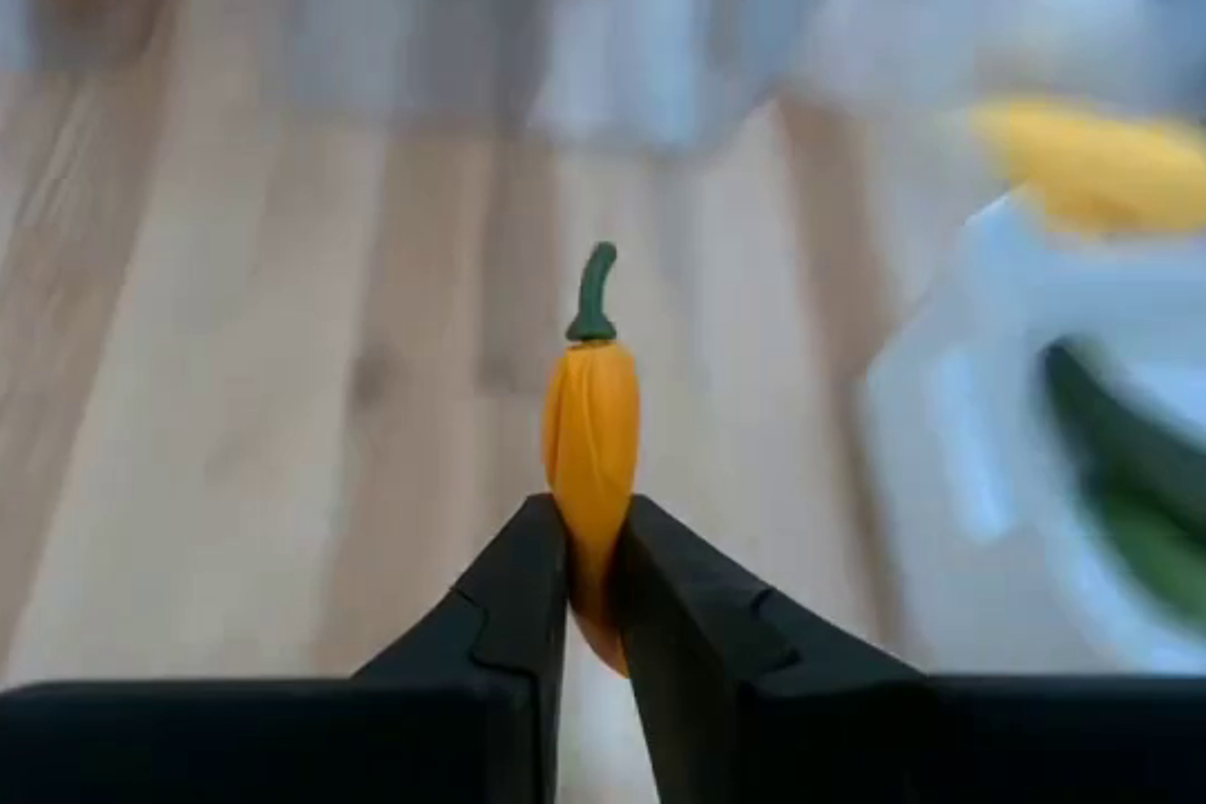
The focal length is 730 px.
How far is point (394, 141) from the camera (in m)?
0.312
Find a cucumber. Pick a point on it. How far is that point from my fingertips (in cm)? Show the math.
Where the fingertips would meet: pixel (588, 531), depth ≈ 10.9 cm
Cucumber: pixel (1142, 450), depth ≈ 23.6 cm
Ahead = object depth - fingertip depth = 23.6 - 10.9 = 12.7 cm
Right of the fingertips ≈ 19.4 cm
Down from the fingertips ≈ -0.4 cm
Total distance = sqrt(ahead^2 + right^2 + down^2) = sqrt(12.7^2 + 19.4^2 + (-0.4)^2) = 23.2 cm
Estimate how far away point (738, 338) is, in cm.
28.2
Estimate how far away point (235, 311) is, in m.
0.268
